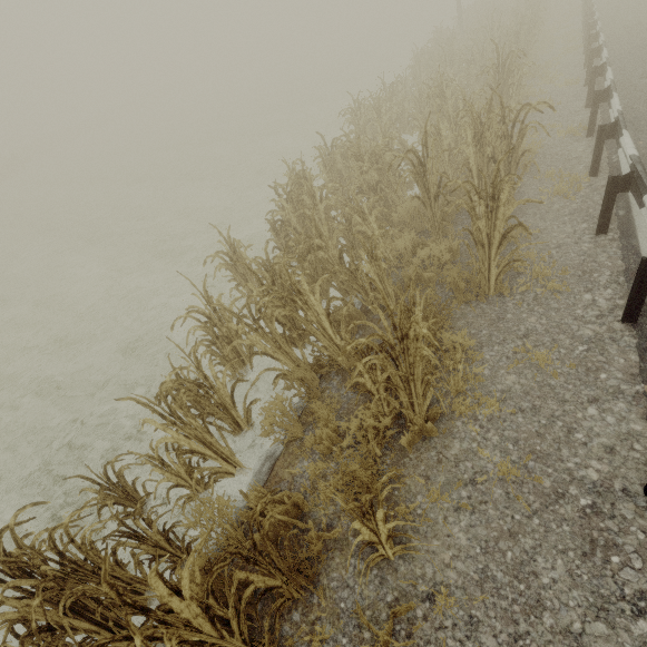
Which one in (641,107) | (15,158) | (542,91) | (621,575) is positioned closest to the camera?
(621,575)

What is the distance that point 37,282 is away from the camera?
1275cm

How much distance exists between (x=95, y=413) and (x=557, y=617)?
6.95 m

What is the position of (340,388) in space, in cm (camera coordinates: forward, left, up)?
(468, -22, -84)

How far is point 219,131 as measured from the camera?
1003 inches

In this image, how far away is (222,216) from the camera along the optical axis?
1222 centimetres

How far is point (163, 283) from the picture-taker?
9.66m

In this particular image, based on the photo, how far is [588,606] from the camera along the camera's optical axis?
2.58 m

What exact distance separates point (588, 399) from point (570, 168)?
18.3ft

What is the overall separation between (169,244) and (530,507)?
1180 cm

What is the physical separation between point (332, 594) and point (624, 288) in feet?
15.7

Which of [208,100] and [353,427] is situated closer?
[353,427]

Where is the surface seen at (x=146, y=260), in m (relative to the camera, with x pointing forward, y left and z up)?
(11.31, 5.63, 2.04)

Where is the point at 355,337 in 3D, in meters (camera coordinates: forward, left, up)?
(5.32, -0.48, -0.21)

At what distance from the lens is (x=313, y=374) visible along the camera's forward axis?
5037 millimetres

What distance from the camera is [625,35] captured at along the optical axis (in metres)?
12.1

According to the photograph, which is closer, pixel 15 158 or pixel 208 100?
pixel 15 158

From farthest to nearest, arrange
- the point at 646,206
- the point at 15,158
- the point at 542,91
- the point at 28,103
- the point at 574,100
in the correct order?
the point at 28,103, the point at 15,158, the point at 542,91, the point at 574,100, the point at 646,206

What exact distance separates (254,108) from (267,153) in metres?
16.1

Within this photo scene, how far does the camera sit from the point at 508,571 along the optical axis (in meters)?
2.84

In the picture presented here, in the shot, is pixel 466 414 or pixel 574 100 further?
pixel 574 100
